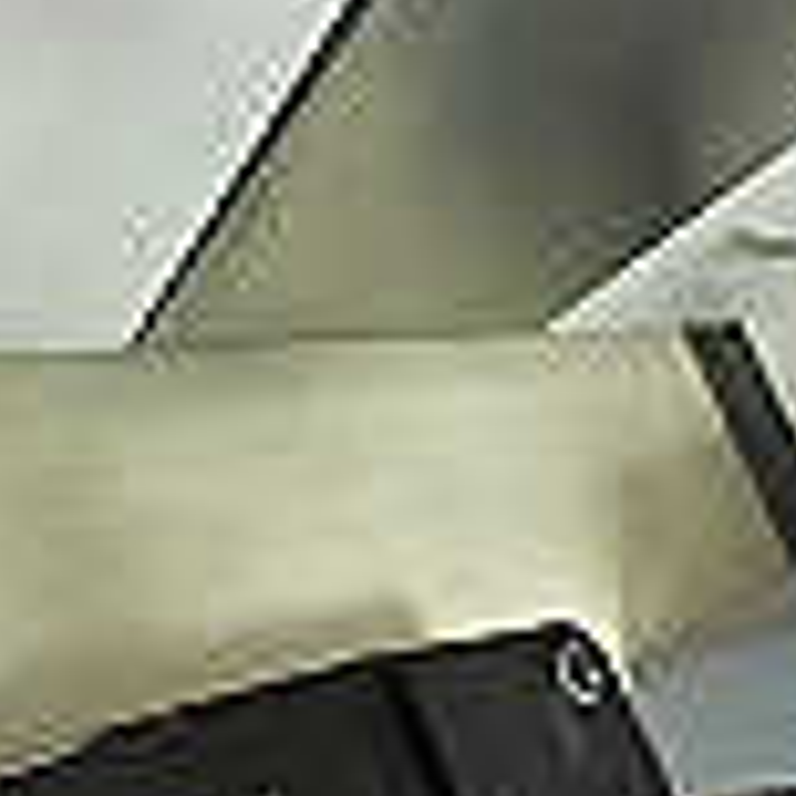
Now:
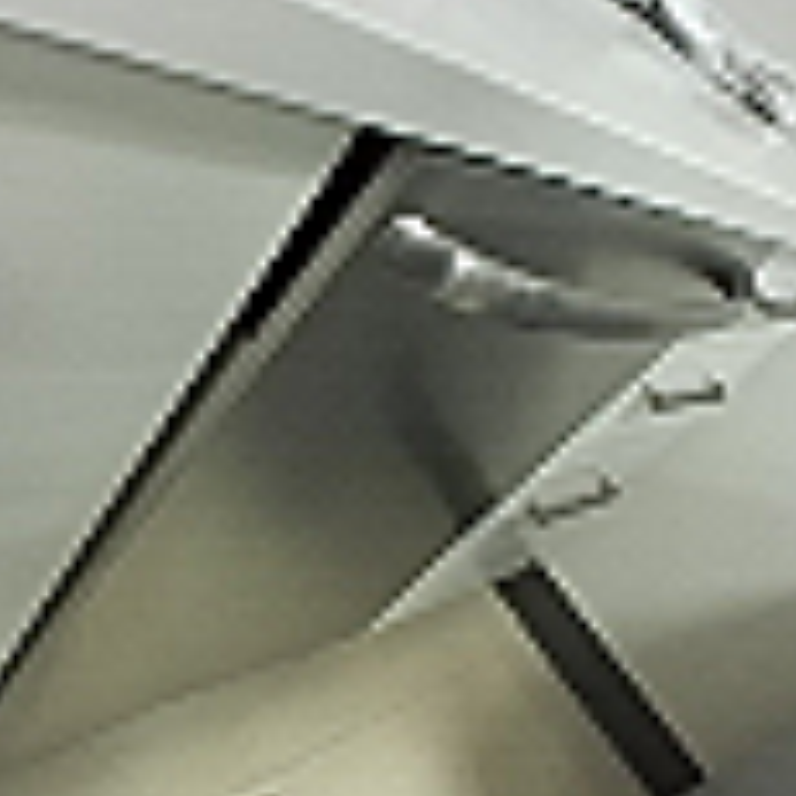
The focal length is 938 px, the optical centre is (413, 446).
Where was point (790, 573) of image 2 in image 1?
out of view
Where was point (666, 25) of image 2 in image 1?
out of view
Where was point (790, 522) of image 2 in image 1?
out of view
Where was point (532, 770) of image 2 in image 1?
[679, 505]
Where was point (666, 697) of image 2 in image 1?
out of view
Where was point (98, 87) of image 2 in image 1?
out of view
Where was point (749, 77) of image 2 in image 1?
out of view
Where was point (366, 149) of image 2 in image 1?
out of view
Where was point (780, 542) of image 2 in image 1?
out of view
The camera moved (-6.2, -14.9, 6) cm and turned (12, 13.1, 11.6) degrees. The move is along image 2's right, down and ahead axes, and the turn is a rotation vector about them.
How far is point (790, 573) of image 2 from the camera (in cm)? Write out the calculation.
In image 1: out of view, so can't triangulate
Estimated depth ≈ 142.7 cm
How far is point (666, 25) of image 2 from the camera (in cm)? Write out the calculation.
In image 1: out of view, so can't triangulate
Estimated depth ≈ 113.5 cm
